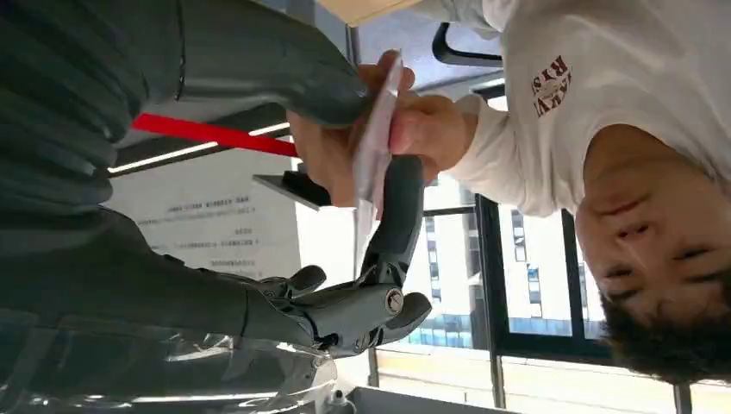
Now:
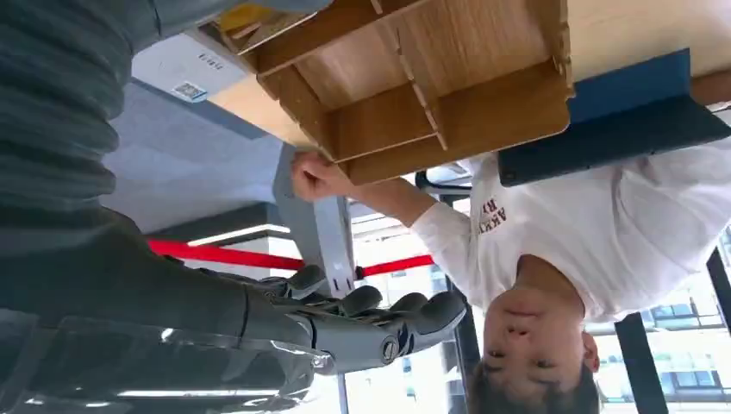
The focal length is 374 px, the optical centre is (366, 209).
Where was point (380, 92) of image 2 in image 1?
out of view
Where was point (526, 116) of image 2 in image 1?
out of view
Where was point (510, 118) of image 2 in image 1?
out of view
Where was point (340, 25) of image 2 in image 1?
out of view
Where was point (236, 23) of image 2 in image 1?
out of view
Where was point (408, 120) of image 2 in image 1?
out of view
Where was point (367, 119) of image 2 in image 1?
out of view
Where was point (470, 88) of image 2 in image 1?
out of view
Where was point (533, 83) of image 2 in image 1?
out of view
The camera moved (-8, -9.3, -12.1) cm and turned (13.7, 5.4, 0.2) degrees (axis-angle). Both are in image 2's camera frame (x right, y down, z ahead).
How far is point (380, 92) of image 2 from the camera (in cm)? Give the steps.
Same point in image 1: out of view, so can't triangulate
Depth: about 32.8 cm
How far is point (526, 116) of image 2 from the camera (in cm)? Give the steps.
Same point in image 1: out of view, so can't triangulate
Depth: about 29.3 cm
